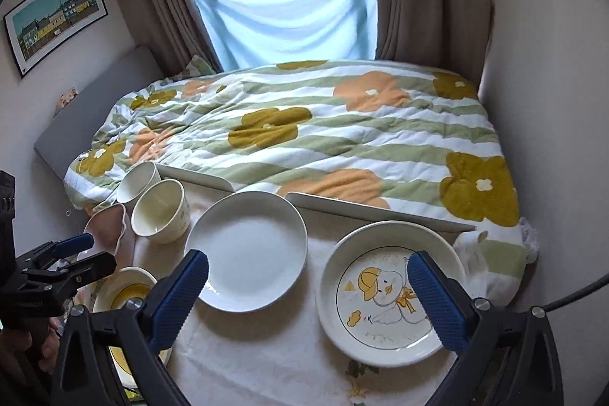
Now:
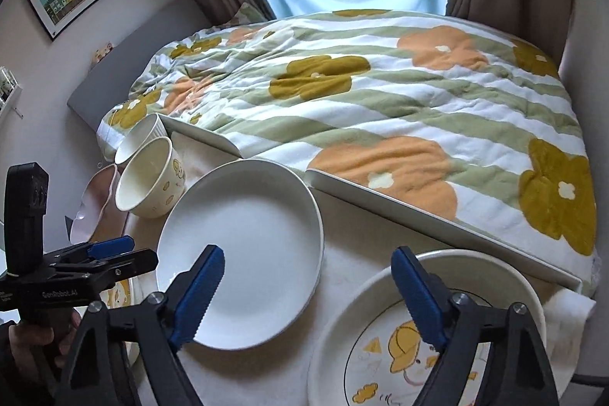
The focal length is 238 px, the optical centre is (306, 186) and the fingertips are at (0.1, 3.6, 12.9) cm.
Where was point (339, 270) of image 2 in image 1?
[317, 249]
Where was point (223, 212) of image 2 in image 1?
[229, 230]
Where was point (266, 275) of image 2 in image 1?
[270, 263]
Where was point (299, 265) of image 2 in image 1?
[291, 253]
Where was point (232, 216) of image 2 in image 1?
[237, 231]
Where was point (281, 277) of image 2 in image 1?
[281, 262]
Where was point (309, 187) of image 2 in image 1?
[292, 204]
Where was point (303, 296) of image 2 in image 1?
[297, 269]
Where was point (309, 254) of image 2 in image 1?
[298, 246]
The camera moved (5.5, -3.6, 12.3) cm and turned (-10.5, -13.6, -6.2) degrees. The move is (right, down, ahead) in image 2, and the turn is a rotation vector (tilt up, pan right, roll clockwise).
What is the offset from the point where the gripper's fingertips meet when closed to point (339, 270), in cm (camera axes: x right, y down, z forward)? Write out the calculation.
In image 1: (317, 249)
Lens distortion: small
Without the rotation = (317, 249) rotated by (10.5, 13.6, 6.2) degrees = (369, 209)
Parallax in y = 209 − 270 = -61 px
Pixels from centre = 209 − 186 = 23 px
Depth = (focal length × move down − pixels from centre × move ahead) ÷ parallax = (238 × (-3.6) − 23 × 12.3) ÷ (-61) = (-856.8 − 282.9) ÷ (-61) = -1139.7 ÷ (-61) = 18.7 cm
Right of the camera ≈ 2.8 cm
Down from the camera ≈ 6.9 cm
Offset = (right, down, depth) − fingertips = (2.8, 6.9, 18.7) − (0.1, 3.6, 12.9) = (2.7, 3.3, 5.8) cm
Between the fingers? no
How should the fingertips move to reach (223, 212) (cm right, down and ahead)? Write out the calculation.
In image 1: (229, 230)
Lens distortion: small
Without the rotation = (229, 230) rotated by (10.5, 13.6, 6.2) degrees = (287, 180)
Parallax in x = 287 − 223 = 64 px
Pixels from centre = 287 − 306 = -19 px
Depth = (focal length × move right − pixels from centre × move ahead) ÷ parallax = (238 × 5.5 − (-19) × 12.3) ÷ 64 = (1309 − (-233.7)) ÷ 64 = 1542.7 ÷ 64 = 24.1 cm
Right of the camera ≈ -8.8 cm
Down from the camera ≈ 2.8 cm
Offset = (right, down, depth) − fingertips = (-8.8, 2.8, 24.1) − (0.1, 3.6, 12.9) = (-8.9, -0.8, 11.2) cm
Between the fingers? no
